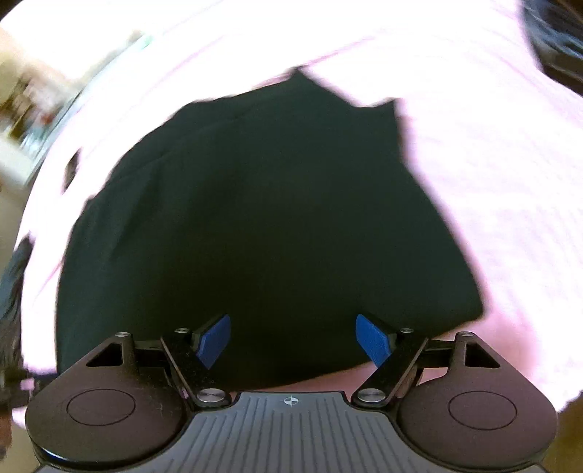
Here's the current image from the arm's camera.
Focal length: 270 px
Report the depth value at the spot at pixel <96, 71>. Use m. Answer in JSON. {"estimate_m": 1.109}
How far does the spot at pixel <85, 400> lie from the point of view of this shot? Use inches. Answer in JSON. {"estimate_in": 1.7}
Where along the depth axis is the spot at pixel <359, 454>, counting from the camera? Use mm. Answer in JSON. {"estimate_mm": 38}
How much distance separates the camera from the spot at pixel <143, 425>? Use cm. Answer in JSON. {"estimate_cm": 4.1}
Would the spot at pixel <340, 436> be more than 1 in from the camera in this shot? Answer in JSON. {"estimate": true}
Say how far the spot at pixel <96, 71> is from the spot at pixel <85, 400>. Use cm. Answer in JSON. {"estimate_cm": 204.1}
